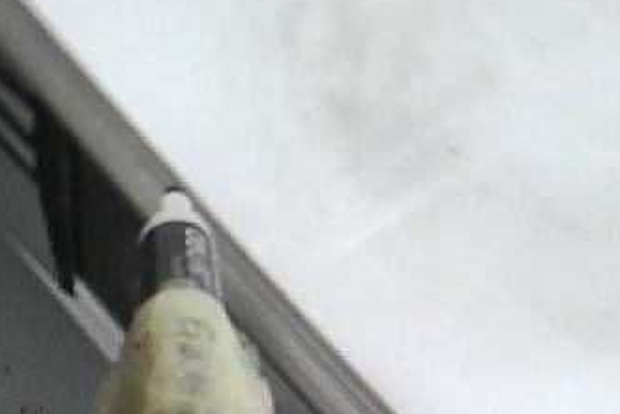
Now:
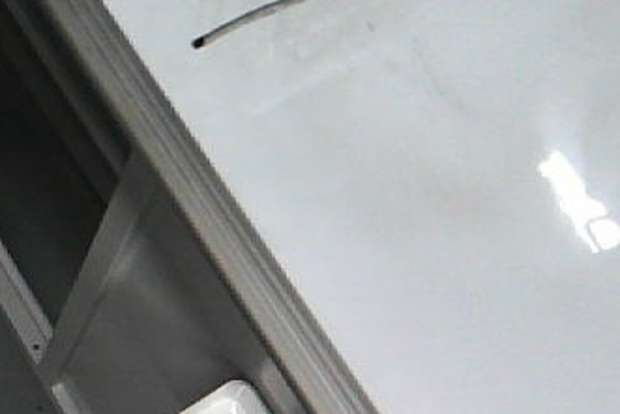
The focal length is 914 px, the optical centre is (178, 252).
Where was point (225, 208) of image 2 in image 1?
[333, 359]
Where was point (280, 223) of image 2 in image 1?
[396, 370]
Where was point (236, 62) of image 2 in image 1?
[313, 201]
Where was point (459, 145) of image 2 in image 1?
[587, 267]
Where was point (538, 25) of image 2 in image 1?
out of view
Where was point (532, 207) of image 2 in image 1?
out of view
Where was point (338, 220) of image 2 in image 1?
[461, 361]
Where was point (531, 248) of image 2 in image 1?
out of view
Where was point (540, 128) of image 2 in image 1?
out of view
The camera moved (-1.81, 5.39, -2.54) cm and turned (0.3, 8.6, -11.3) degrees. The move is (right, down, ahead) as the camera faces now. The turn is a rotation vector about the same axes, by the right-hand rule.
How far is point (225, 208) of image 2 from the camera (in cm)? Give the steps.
Match in image 1: (333, 359)
Lens distortion: small
Without the rotation = (333, 359) rotated by (-0.3, -8.6, 11.3) degrees = (171, 377)
Disparity in y = 377 - 208 = 169 px
Pixels from centre = 377 - 252 = 125 px
Depth = (focal length * move down - pixels from centre * move ahead) / disparity = (914 * 5.39 - 125 * (-2.54)) / 169 = (4926.46 - (-317.5)) / 169 = 5243.96 / 169 = 31.0 cm
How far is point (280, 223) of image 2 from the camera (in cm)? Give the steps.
Match in image 1: (396, 370)
Lens distortion: small
Without the rotation = (396, 370) rotated by (-0.3, -8.6, 11.3) degrees = (229, 398)
Disparity in y = 398 - 223 = 175 px
Pixels from centre = 398 - 252 = 146 px
Depth = (focal length * move down - pixels from centre * move ahead) / disparity = (914 * 5.39 - 146 * (-2.54)) / 175 = (4926.46 - (-370.84)) / 175 = 5297.3 / 175 = 30.3 cm
